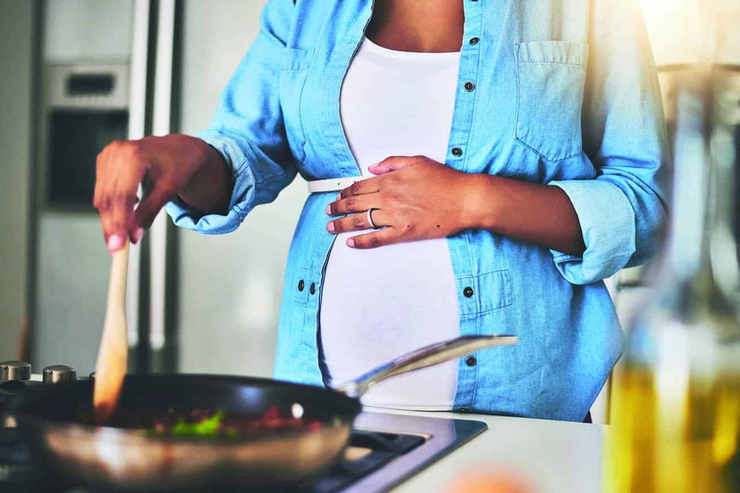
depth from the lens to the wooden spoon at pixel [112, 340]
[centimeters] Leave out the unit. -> 117.1
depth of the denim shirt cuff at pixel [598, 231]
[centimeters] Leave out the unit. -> 175.4
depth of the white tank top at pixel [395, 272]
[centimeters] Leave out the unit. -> 181.3
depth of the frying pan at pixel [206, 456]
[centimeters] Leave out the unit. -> 98.6
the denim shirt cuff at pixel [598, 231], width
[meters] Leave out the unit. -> 0.111
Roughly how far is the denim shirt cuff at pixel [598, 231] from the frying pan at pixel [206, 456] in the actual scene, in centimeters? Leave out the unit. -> 90.5
